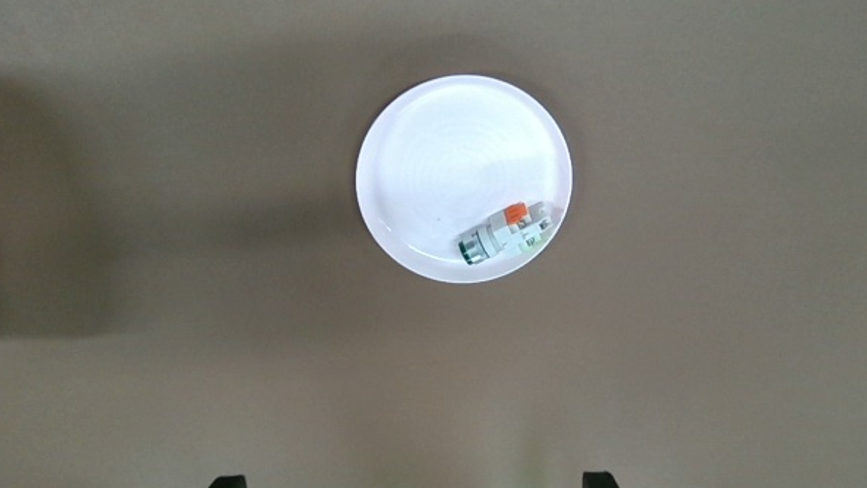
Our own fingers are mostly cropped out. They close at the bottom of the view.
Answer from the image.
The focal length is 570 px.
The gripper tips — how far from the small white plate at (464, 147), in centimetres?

37.0 cm

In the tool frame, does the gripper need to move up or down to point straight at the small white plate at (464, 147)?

up

